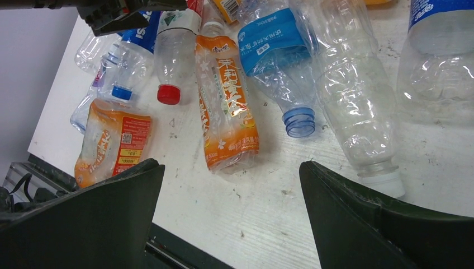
Operator: When a scanner sweeps this picture from top to bottom, does it reach the red cap at (168, 96) later than the white cap at (385, 183)?
Robot: No.
Operator: If a robot used the white cap at (385, 183)'s position as its estimate of where the red cap at (168, 96) is, which way would that estimate be off in the image, left or right?
Robot: Right.
Operator: If a marble started at the white cap at (385, 183) and rolled straight toward the right edge of the photo, would it cross the photo's centre line?
Robot: No.
Operator: In a y-up frame laid over the photo, is the y component of the offset vector from the white cap at (385, 183) toward the bottle at (180, 22) positive or negative?
Robot: Positive.
